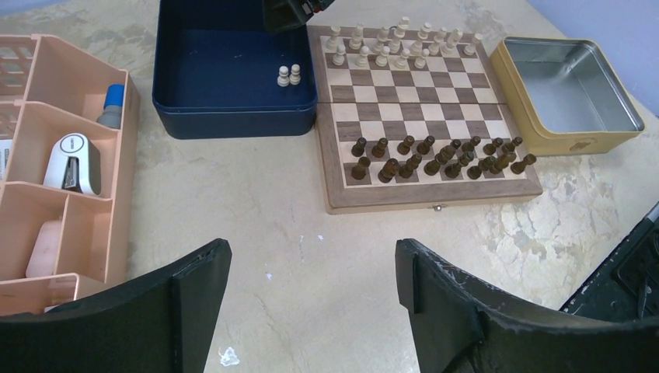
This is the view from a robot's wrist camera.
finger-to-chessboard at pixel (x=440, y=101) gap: 39 cm
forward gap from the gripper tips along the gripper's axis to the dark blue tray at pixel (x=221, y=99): 30 cm
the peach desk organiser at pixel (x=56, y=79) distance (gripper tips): 37 cm
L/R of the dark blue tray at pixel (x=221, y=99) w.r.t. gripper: left
